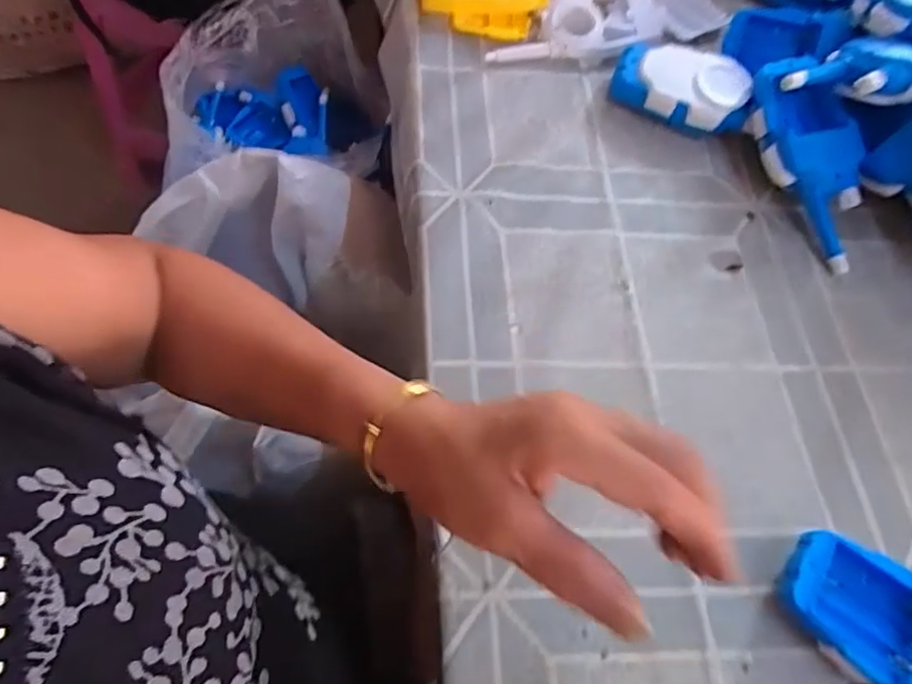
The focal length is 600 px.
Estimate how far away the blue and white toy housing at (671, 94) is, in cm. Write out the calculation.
Opposite edges: (613, 69), (750, 104)
Actual span: about 11.6 cm
Apparent span = sqrt((750 - 613)^2 + (104 - 69)^2) = 141 px
Distance = focal length * actual span / apparent span = 600 * 11.6 / 141 = 49.4 cm
